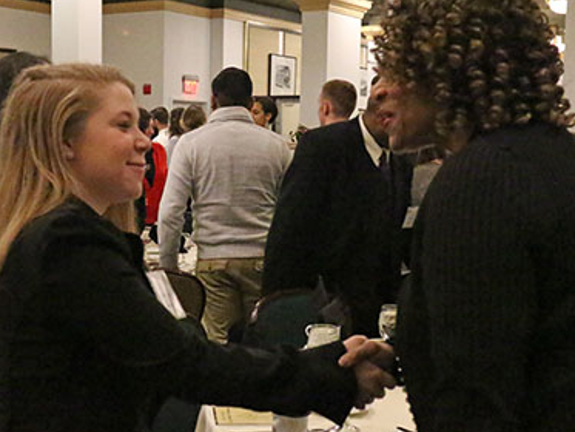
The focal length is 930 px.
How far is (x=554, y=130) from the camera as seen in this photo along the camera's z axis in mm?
1304

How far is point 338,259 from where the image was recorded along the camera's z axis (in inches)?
133

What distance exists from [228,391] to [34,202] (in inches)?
16.7

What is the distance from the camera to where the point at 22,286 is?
1367mm

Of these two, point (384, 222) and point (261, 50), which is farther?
point (261, 50)

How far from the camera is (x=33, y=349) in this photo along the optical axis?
1.36 m

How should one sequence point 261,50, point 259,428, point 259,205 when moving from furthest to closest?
point 261,50 > point 259,205 > point 259,428

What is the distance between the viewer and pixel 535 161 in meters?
1.23

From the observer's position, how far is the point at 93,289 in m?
1.35

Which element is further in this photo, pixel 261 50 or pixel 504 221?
pixel 261 50

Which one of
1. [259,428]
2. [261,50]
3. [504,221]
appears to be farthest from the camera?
[261,50]

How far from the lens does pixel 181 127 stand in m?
7.27

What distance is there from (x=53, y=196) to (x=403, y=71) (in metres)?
0.57

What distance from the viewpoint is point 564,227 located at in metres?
1.21

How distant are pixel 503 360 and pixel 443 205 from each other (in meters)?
0.22

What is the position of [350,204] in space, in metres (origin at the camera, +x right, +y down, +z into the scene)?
(0.23, -0.04, 3.36)

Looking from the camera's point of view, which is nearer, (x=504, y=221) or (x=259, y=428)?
(x=504, y=221)

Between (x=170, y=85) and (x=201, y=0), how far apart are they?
1480 millimetres

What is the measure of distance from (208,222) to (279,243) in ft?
2.67

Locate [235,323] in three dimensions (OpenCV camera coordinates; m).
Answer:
(-0.24, 0.48, 4.14)

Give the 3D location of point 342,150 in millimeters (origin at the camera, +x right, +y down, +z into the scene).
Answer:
(201, -238, 3365)

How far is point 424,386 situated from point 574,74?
7797 millimetres

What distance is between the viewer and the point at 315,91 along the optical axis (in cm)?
1076
